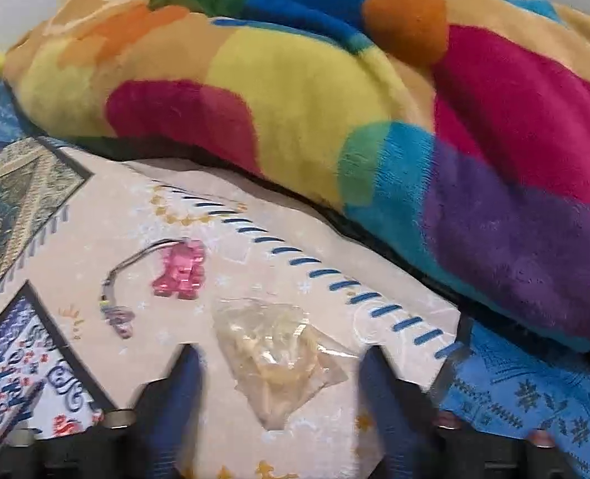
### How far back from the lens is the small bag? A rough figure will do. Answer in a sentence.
The camera is separated from the small bag by 123 millimetres.

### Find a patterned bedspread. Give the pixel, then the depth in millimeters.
<266, 457>, 103 millimetres

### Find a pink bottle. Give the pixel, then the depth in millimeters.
I don't see any pink bottle in this image.

